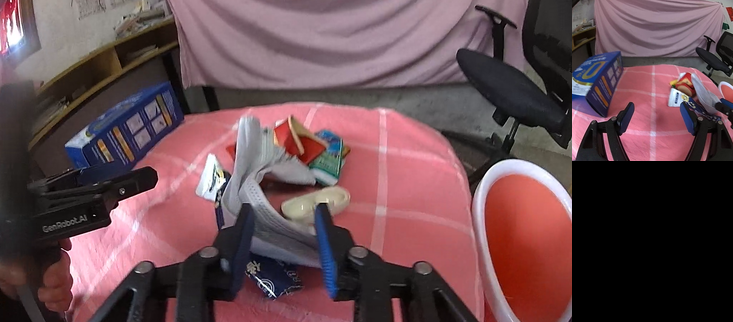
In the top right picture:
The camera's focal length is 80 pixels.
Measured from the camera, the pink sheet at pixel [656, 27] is 74.9 cm away.
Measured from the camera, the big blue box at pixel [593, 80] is 10.0 cm away.
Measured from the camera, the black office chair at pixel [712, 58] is 58.0 cm away.
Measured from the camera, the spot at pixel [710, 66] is 71.2 cm away.
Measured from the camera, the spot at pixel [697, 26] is 70.6 cm away.
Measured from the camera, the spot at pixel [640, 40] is 84.8 cm away.
